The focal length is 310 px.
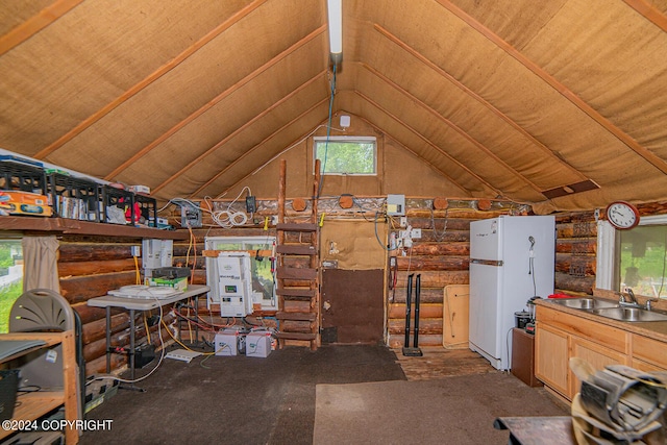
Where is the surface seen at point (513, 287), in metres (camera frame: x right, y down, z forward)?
(2.28, 0.82, 3.89)

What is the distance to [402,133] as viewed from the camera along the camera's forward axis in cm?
489

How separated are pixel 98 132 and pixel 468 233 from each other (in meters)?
4.92

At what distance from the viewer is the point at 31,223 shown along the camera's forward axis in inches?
95.7

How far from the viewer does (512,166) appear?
382 cm

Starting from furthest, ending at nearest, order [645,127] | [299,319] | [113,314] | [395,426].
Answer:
[299,319]
[113,314]
[395,426]
[645,127]

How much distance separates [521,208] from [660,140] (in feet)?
8.27

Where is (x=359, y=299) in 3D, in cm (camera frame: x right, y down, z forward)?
(41, 124, 493)

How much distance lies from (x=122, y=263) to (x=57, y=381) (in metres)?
1.86

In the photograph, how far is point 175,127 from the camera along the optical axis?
124 inches

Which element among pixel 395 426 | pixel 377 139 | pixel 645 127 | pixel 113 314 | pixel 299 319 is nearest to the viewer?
pixel 645 127

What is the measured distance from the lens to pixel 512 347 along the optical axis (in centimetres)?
387

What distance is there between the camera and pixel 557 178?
354cm

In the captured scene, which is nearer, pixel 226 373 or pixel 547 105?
pixel 547 105

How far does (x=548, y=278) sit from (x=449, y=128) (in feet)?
7.64

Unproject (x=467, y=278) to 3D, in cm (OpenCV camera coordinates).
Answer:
(216, 91, 495)

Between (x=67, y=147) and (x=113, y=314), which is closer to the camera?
(x=67, y=147)

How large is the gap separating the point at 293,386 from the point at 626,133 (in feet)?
13.1

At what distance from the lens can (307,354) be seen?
450 cm

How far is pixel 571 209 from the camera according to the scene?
3.83 meters

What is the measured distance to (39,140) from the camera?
2.41 metres

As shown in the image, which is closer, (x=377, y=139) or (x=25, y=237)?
(x=25, y=237)

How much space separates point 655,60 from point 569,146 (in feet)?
3.63
